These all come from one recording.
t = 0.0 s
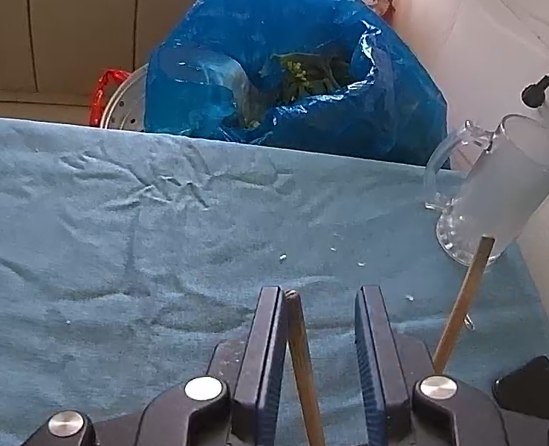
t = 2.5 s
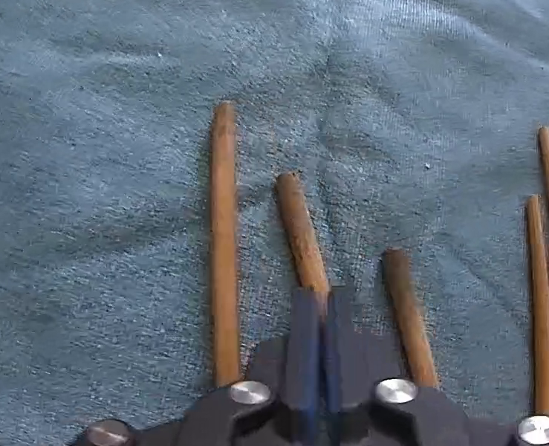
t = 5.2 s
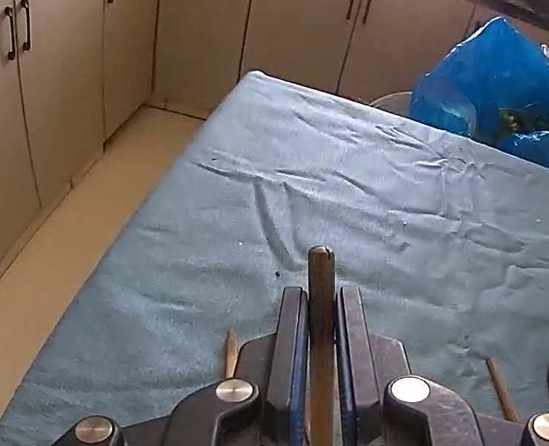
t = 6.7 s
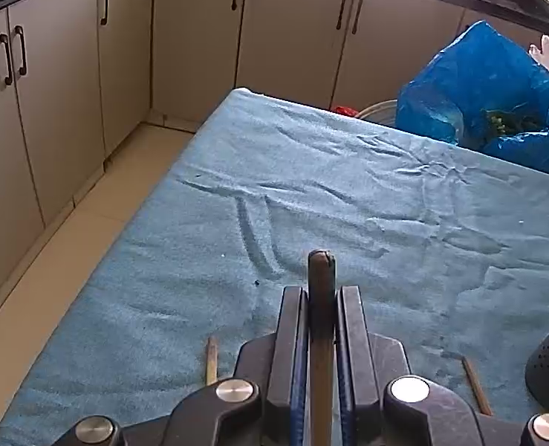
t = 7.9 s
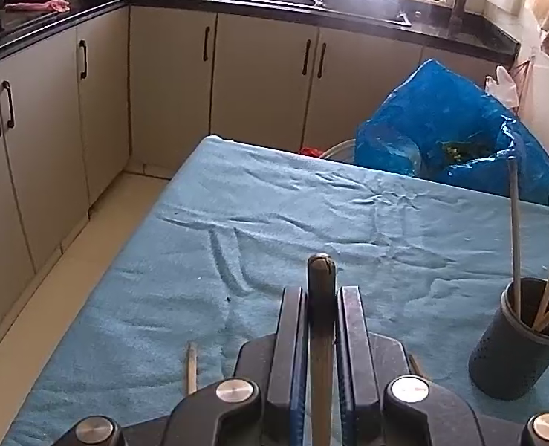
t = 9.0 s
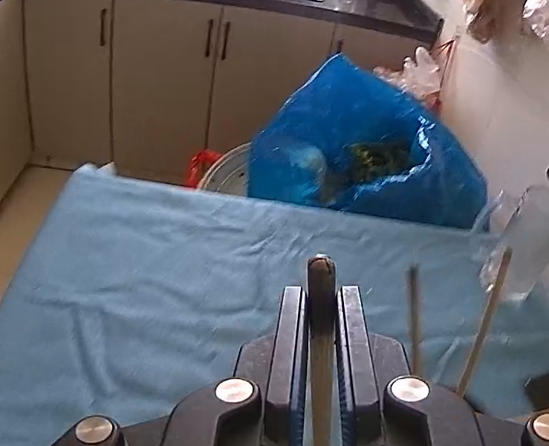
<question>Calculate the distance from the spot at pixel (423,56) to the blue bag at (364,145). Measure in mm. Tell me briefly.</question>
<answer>474 millimetres or so.</answer>
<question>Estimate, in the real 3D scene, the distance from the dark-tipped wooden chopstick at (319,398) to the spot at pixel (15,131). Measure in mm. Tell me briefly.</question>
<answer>approx 1716 millimetres</answer>
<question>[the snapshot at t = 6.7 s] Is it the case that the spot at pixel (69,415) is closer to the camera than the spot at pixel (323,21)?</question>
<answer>Yes</answer>
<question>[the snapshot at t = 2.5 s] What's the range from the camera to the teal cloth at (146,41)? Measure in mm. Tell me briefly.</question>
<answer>Depth: 150 millimetres.</answer>
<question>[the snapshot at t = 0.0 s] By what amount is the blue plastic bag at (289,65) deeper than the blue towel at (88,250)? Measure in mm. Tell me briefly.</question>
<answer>Roughly 360 millimetres farther from the camera.</answer>
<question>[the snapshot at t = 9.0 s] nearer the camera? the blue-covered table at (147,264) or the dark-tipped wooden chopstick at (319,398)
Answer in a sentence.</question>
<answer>The nearer one is the dark-tipped wooden chopstick.</answer>
